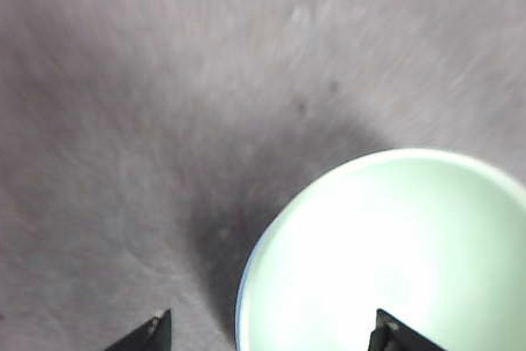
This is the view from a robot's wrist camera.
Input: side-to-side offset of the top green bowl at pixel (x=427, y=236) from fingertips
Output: 3 inches to the right.
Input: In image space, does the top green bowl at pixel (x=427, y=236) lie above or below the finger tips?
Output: Above.
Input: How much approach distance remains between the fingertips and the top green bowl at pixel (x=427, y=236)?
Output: ~5 inches.
